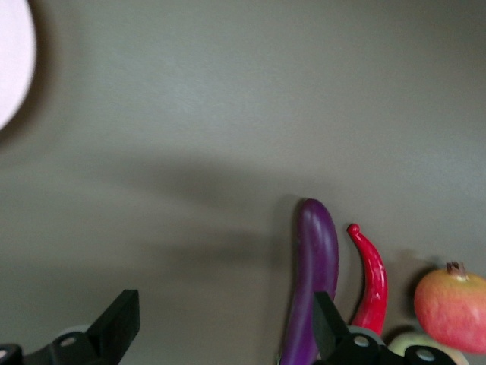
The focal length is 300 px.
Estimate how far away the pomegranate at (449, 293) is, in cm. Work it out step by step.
Physical size ≈ 8.0 cm
Edge pixels: (449, 262), (449, 346)
Apparent size = 346 − 262 = 84 px
Distance from the camera = focal length × physical size / apparent size = 300 × 8.0 / 84 = 28.6 cm
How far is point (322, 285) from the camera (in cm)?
28.4
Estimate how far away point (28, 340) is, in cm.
28.8
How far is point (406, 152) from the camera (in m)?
0.308
